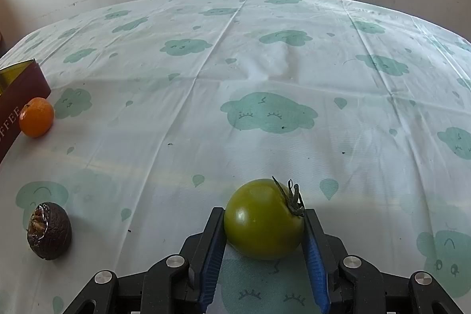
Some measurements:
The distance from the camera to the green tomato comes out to 0.10 meters.
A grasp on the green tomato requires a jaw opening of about 0.04 meters.
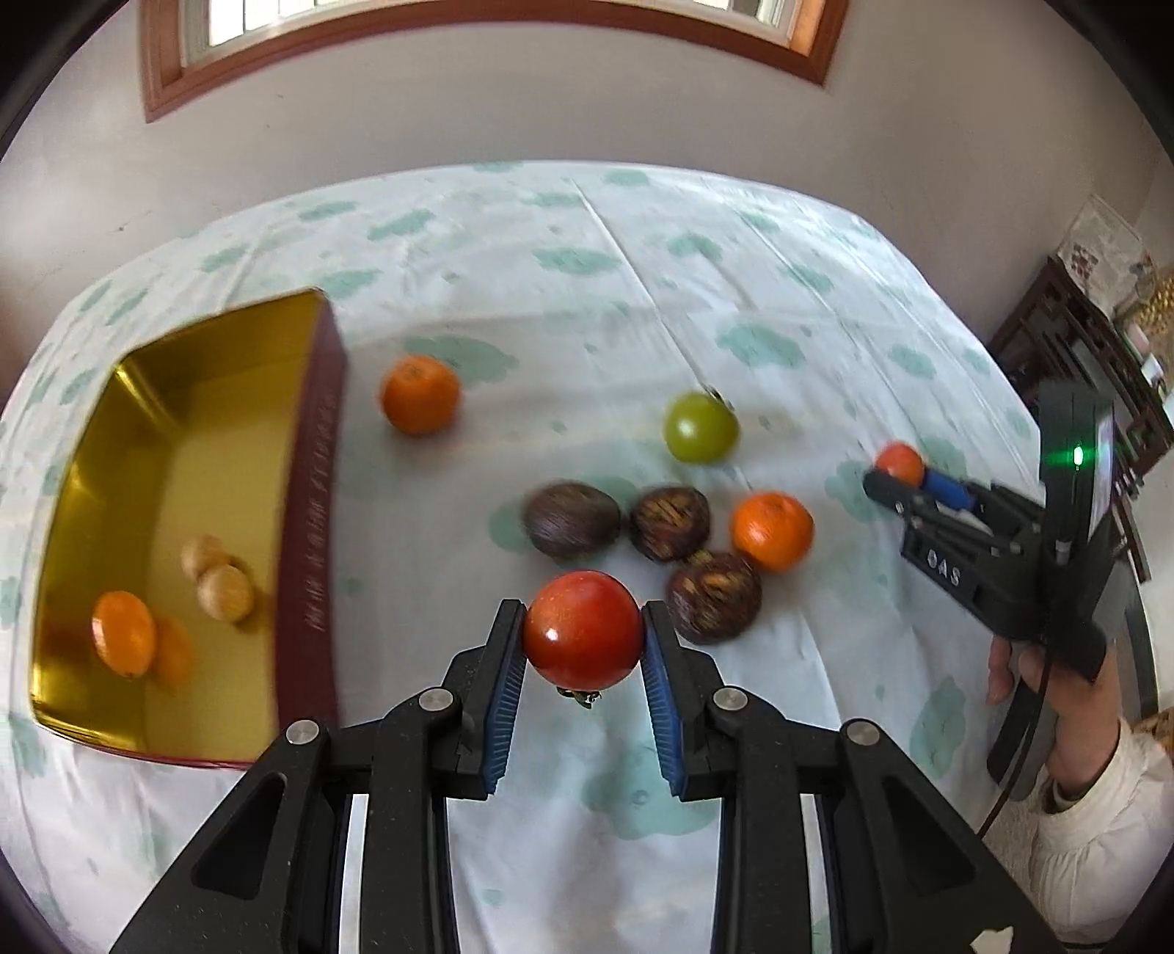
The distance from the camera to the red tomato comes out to 0.10 meters.
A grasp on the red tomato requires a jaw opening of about 0.03 meters.
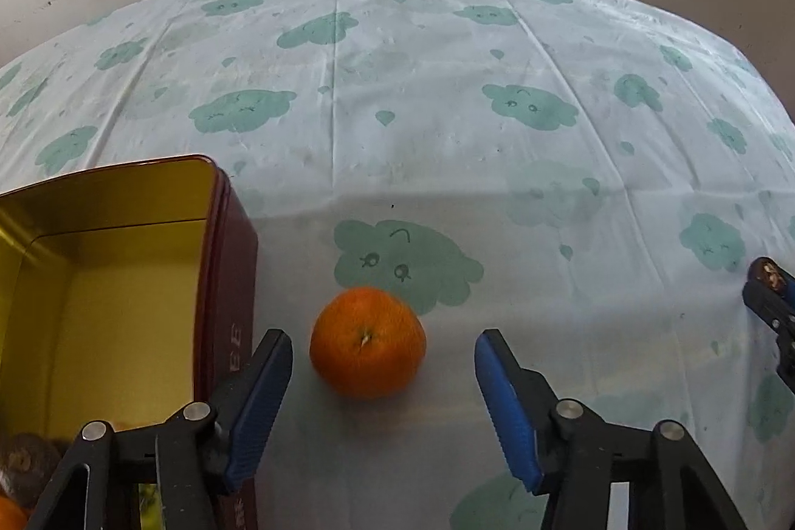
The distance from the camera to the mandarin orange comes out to 0.12 meters.
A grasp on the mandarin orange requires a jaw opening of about 0.04 meters.
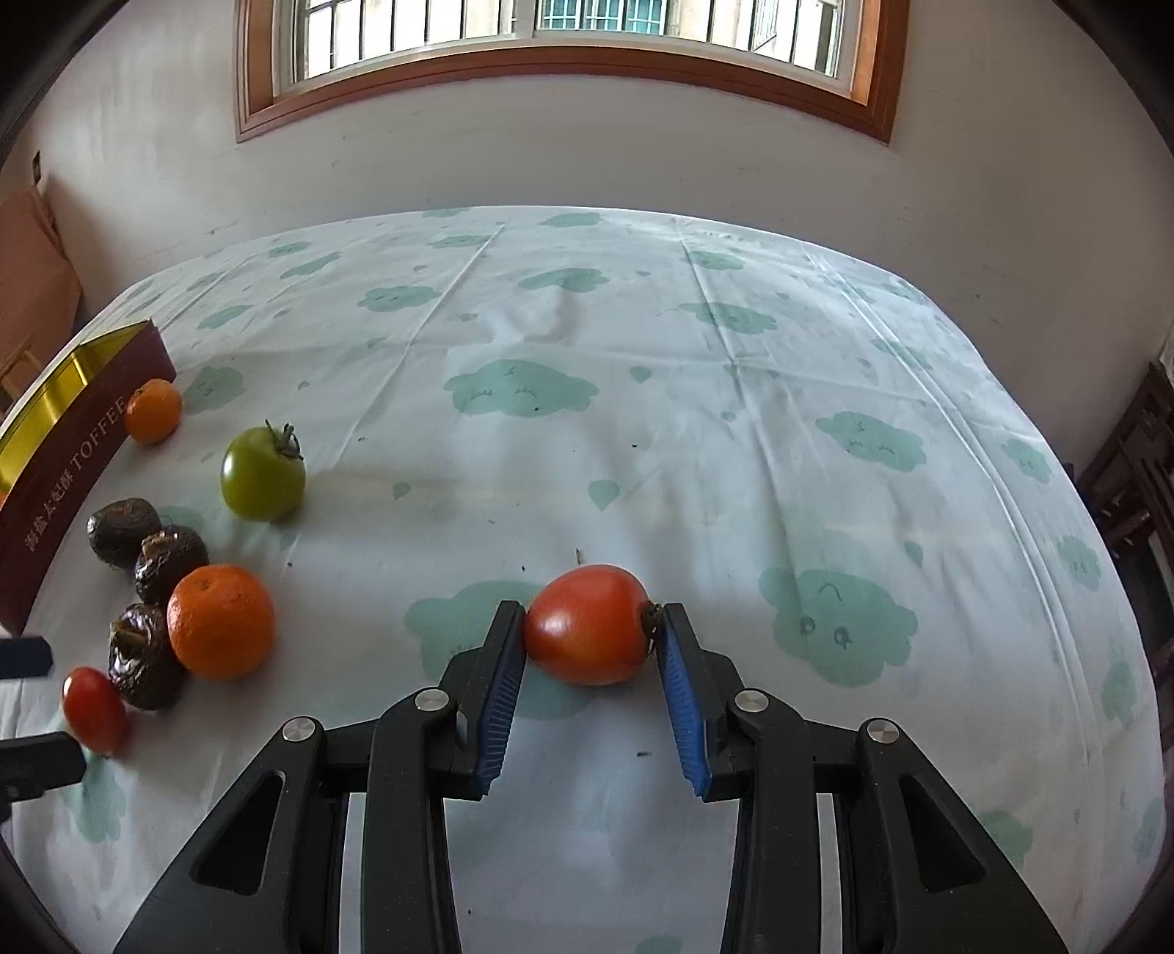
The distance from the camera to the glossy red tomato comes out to 0.10 meters.
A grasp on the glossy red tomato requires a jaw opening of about 0.03 meters.
